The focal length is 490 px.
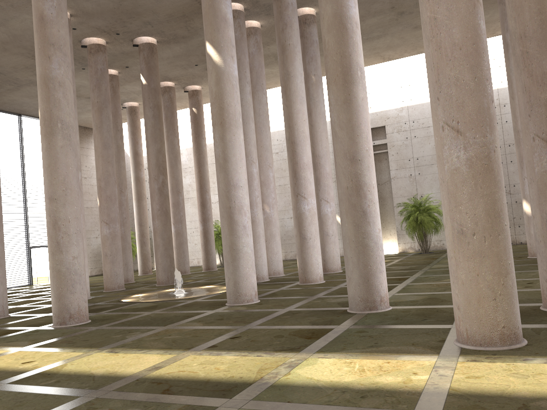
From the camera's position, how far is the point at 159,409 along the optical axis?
4971 mm

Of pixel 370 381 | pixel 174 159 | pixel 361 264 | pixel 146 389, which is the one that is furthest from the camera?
pixel 174 159

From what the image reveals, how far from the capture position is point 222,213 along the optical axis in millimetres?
12524

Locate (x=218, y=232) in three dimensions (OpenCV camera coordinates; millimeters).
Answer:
(-3421, 1684, 30450)

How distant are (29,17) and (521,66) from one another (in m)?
17.1

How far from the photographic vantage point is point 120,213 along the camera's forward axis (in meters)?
23.8

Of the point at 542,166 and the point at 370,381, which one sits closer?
the point at 370,381

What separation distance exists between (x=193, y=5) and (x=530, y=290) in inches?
586

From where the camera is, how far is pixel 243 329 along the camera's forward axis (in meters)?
8.93

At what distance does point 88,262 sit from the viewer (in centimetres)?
3360

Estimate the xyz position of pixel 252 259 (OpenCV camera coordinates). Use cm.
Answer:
(-54, 140, 1250)

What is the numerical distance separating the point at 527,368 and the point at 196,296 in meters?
10.8

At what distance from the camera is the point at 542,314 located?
7914 mm

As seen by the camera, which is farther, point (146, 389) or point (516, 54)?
point (516, 54)

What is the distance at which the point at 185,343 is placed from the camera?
26.8ft

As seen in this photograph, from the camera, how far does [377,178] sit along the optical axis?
94.1 ft

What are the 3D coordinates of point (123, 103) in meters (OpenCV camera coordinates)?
(-9.15, -6.20, 29.88)

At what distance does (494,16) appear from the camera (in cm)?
2212

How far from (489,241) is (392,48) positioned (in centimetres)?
2079

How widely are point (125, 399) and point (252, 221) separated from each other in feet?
42.0

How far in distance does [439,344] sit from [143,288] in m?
15.3

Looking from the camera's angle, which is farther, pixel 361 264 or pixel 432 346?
pixel 361 264

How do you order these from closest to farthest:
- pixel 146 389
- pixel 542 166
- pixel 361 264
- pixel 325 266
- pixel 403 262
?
pixel 146 389
pixel 542 166
pixel 361 264
pixel 325 266
pixel 403 262
